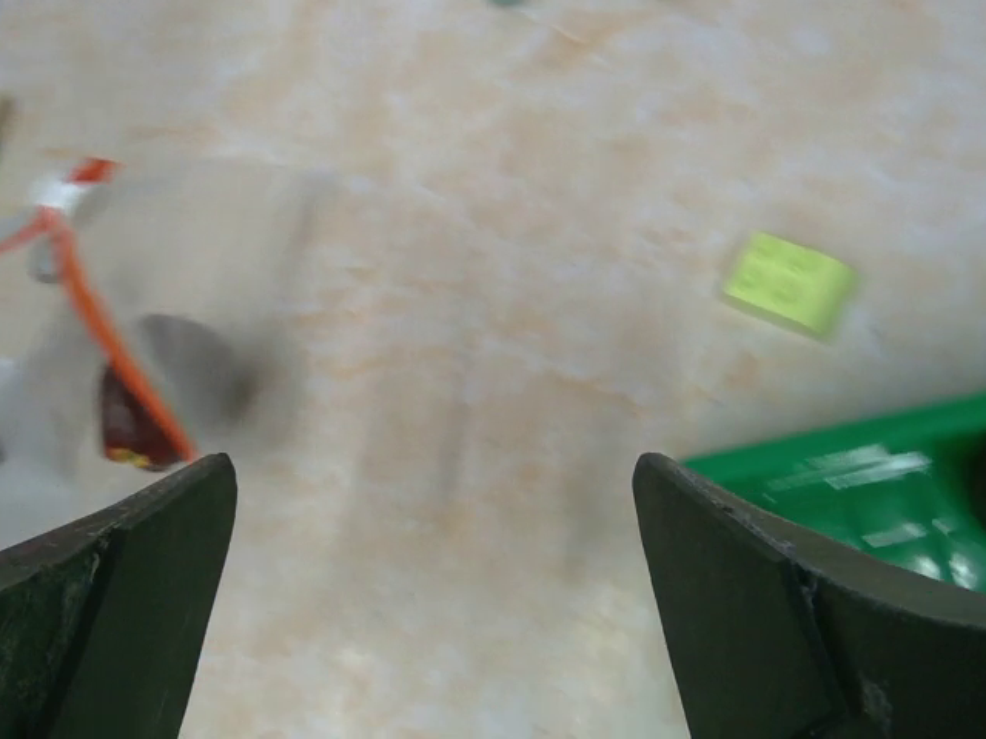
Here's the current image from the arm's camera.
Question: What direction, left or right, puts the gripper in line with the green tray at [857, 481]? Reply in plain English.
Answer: Right!

